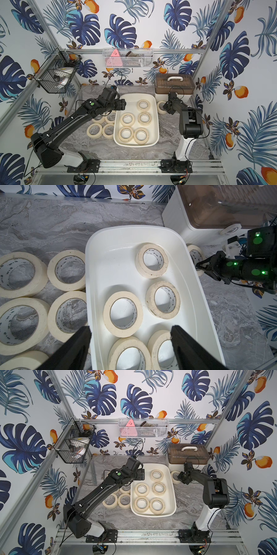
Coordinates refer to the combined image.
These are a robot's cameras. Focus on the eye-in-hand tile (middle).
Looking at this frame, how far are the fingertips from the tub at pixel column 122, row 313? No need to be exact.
Around 25 centimeters to the tub at pixel column 122, row 313.
